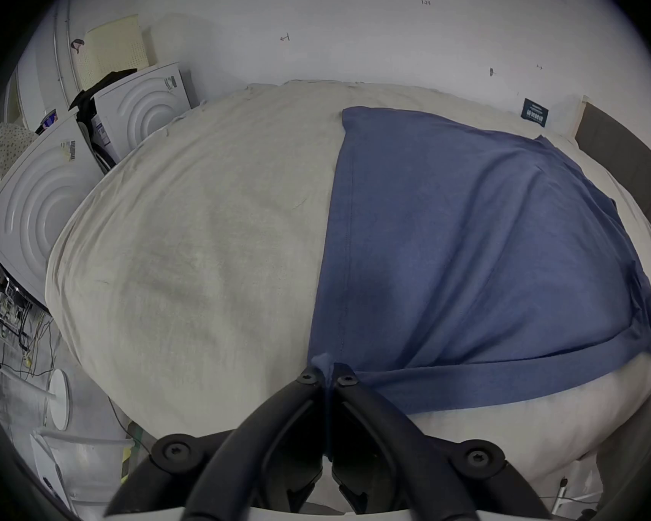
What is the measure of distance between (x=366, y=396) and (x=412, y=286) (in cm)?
9.1

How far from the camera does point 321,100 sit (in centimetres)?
43.4

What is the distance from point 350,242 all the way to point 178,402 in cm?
17.1

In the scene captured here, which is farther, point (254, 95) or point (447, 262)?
point (254, 95)

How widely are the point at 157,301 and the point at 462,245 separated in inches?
10.34

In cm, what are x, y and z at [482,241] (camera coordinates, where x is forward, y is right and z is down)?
(16.2, 14.1, -1.8)

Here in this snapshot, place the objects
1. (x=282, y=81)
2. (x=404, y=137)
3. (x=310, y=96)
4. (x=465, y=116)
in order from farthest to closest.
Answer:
(x=282, y=81) > (x=310, y=96) > (x=465, y=116) > (x=404, y=137)

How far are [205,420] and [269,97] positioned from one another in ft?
2.55

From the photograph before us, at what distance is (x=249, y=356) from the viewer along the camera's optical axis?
11.9 centimetres

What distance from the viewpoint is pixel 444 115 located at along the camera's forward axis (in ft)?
1.17

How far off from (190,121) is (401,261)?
0.79 meters

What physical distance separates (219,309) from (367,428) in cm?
12.3

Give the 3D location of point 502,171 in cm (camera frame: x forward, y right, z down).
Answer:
(22.3, 24.9, -13.0)

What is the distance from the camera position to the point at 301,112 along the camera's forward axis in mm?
375

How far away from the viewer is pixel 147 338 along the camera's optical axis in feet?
0.41

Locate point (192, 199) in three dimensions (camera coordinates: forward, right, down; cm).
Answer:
(22.3, -16.0, -7.4)

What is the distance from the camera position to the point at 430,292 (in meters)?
0.14

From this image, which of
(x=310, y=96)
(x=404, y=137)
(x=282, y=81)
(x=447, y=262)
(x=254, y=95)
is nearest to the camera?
(x=447, y=262)

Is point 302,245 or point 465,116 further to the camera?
point 465,116

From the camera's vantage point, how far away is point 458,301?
0.13 meters

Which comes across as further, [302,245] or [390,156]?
[390,156]

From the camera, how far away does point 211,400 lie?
4.05 inches

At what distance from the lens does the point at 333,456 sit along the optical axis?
0.08 meters
